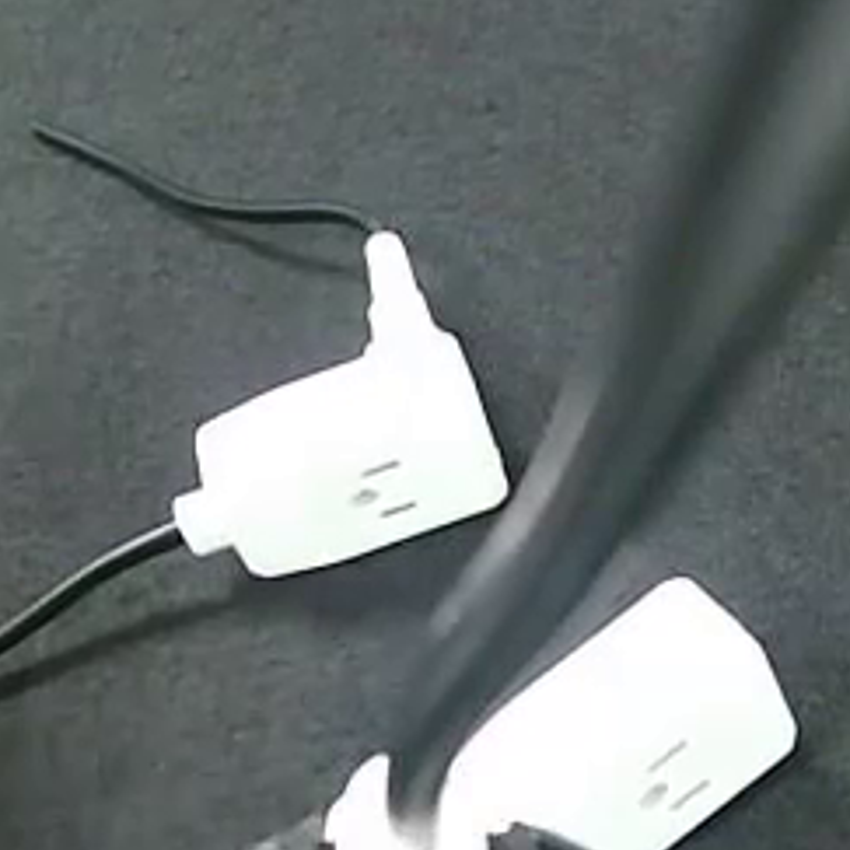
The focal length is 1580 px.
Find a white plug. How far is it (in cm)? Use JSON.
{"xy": [369, 452], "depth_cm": 26.2}
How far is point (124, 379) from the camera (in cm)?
30.8
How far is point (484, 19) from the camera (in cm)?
33.9
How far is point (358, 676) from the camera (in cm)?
25.9
